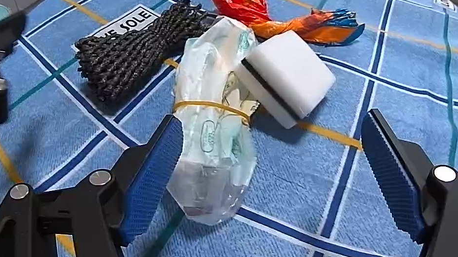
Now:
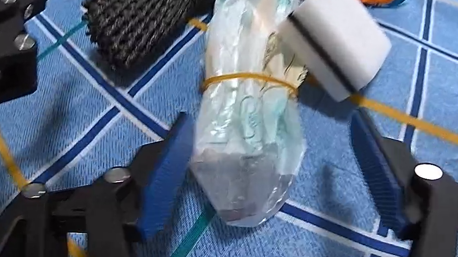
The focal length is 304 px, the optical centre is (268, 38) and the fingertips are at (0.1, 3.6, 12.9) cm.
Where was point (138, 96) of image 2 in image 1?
[122, 123]
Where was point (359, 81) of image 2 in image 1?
[302, 111]
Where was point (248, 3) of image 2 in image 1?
[213, 46]
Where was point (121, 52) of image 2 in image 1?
[108, 86]
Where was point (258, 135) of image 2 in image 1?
[216, 150]
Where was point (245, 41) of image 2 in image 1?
[208, 77]
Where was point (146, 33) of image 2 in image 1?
[128, 71]
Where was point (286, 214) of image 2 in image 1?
[241, 217]
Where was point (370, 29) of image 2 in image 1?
[315, 67]
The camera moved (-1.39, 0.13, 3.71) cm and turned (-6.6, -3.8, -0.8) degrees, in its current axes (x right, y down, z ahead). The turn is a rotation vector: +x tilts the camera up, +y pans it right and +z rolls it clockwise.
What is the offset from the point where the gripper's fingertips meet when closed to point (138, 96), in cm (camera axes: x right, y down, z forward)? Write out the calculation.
In image 1: (122, 123)
Lens distortion: too large to triangulate
Estimated depth ≈ 16.6 cm
Right of the camera ≈ -7.7 cm
Down from the camera ≈ 3.4 cm
From the fingertips = (right, down, depth) - fingertips = (-7.7, 3.4, 16.6) - (0.1, 3.6, 12.9) = (-7.8, -0.2, 3.7) cm
Between the fingers? no
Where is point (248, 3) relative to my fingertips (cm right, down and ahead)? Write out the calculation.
In image 1: (213, 46)
Lens distortion: too large to triangulate
Estimated depth ≈ 16.9 cm
Right of the camera = (x - centre x) × depth / focal length = (248 - 268) × 16.9 / 304 = -1.1 cm
Down from the camera = (y - centre y) × depth / focal length = (3 - 38) × 16.9 / 304 = -1.9 cm
From the fingertips = (right, down, depth) - fingertips = (-1.1, -1.9, 16.9) - (0.1, 3.6, 12.9) = (-1.2, -5.5, 4.0) cm
Between the fingers? no
